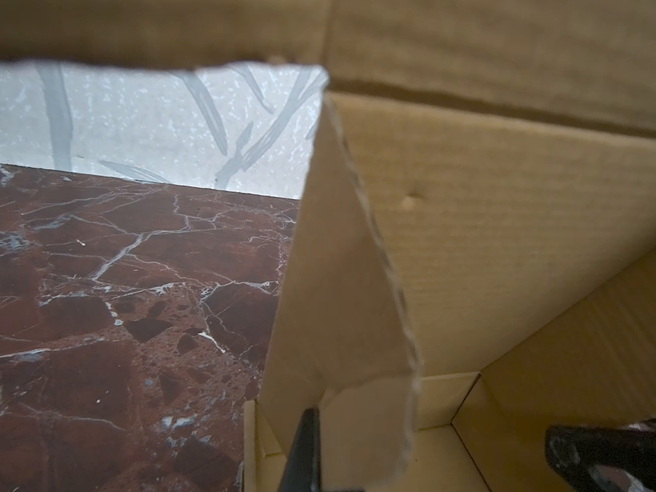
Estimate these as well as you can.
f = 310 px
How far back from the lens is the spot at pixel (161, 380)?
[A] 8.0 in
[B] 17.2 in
[A] 8.0 in
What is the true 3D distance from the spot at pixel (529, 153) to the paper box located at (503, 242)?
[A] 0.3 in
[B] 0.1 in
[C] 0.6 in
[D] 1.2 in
[D] 1.2 in
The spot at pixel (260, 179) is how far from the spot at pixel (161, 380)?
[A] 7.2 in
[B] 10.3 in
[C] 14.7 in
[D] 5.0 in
[C] 14.7 in
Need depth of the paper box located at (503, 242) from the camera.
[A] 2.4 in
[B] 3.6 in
[B] 3.6 in
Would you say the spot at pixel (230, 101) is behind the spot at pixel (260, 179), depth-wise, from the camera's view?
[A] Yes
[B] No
[B] No
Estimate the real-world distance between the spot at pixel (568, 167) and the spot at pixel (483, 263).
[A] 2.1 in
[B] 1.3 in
[B] 1.3 in
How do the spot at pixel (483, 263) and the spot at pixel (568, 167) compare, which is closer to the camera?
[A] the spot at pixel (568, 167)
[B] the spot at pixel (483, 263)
[A] the spot at pixel (568, 167)
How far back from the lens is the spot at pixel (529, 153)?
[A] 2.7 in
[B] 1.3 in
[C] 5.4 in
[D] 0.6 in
[A] 2.7 in
